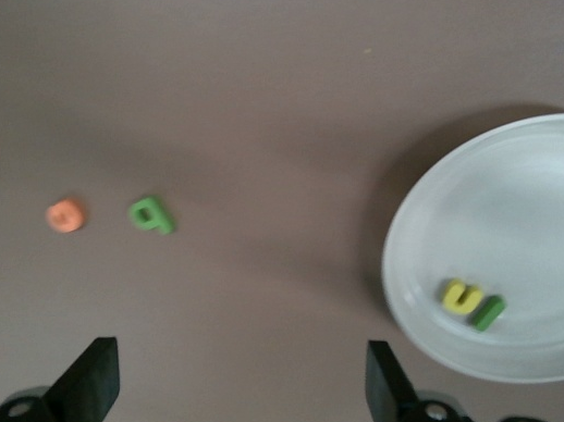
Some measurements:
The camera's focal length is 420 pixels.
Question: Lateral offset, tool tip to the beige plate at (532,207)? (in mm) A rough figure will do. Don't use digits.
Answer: one hundred eighty-six millimetres to the right

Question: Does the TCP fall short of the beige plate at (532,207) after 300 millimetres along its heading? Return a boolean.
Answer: false

